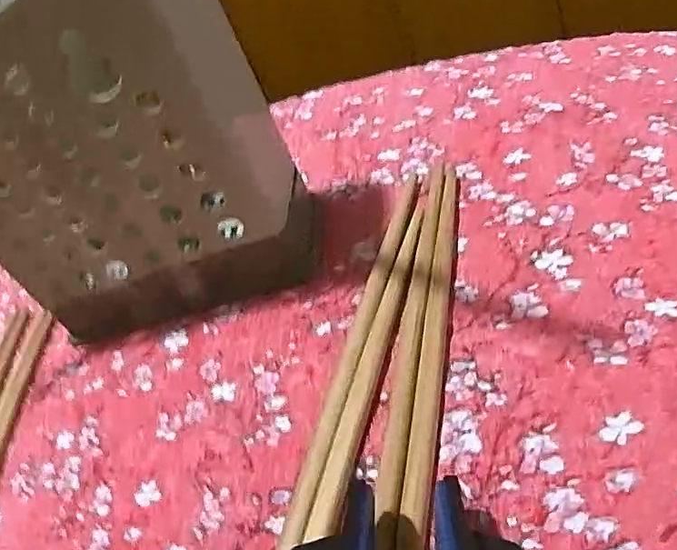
(1) Identify the one closer to the camera: pixel (462,351) or pixel (513,240).
A: pixel (462,351) B: pixel (513,240)
Solution: A
(2) From where this photo was taken, how far away is pixel (11,258)?
A: 20.8cm B: 34.6cm
Solution: A
(3) depth from camera for pixel (322,85)
A: 260.6cm B: 134.9cm
Solution: B
(4) Estimate how far pixel (462,351) lies from pixel (513,240) in the physical scene.
A: 28.8cm B: 5.0cm C: 16.0cm D: 8.9cm
Solution: B
(5) Pixel (437,192) or pixel (438,298), farther from camera?
A: pixel (437,192) B: pixel (438,298)
Solution: A
(6) Judging from the image, how far is pixel (438,298) from pixel (437,192)?
A: 5.7cm B: 11.9cm
Solution: A
